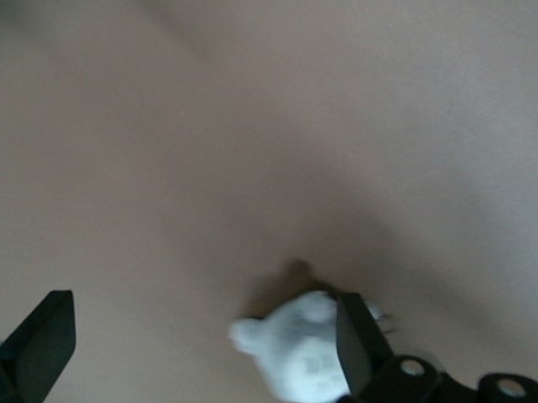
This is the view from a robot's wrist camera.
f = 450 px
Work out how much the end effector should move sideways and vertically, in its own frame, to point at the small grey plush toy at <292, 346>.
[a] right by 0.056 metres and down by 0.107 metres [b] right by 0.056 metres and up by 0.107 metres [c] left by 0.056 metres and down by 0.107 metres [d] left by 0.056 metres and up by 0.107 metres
a
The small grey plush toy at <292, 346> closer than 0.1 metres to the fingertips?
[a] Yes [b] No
b
